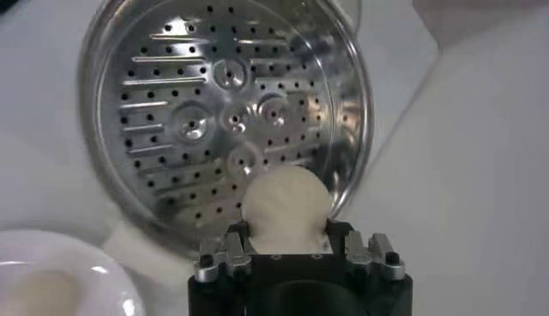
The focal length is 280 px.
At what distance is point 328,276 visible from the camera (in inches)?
5.77

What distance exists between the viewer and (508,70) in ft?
1.796

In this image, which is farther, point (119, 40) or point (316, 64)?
point (316, 64)

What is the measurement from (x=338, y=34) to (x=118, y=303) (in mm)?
468

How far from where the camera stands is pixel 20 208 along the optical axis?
14.44 inches

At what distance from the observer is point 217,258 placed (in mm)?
158

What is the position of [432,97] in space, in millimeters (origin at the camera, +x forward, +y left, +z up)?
(649, -361, 152)

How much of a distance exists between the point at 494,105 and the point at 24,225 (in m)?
0.773

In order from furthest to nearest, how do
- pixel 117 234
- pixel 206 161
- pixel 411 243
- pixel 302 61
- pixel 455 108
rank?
pixel 455 108 → pixel 411 243 → pixel 302 61 → pixel 206 161 → pixel 117 234

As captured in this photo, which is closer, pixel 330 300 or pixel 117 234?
pixel 330 300

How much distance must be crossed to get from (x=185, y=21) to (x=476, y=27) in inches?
29.49

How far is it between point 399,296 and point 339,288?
31mm

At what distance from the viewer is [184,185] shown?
319mm

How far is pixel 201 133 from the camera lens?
0.321m

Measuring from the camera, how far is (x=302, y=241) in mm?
232

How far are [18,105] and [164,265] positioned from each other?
0.993 feet

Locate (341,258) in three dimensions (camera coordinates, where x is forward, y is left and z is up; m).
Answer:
(0.160, -0.037, -0.054)

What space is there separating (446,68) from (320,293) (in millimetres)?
739

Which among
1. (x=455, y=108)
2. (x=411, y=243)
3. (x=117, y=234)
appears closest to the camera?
(x=117, y=234)

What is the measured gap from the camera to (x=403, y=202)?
0.514m

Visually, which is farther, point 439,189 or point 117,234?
point 439,189

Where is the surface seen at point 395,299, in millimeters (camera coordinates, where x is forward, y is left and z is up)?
(136, -58, -66)

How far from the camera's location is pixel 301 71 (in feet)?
1.214
